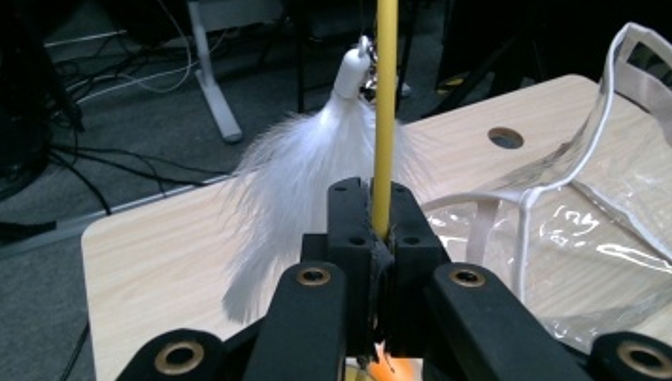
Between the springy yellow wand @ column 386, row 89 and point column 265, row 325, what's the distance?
5.4 cm.

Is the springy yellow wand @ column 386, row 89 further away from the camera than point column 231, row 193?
Nope.

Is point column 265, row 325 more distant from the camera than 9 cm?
Nope.

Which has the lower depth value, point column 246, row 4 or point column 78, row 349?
Point column 78, row 349.

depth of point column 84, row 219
125.8 cm.

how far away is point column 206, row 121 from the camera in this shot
164.1 cm.

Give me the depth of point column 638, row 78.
38.4 cm.

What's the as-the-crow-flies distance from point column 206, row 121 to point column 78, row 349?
94.5 cm.

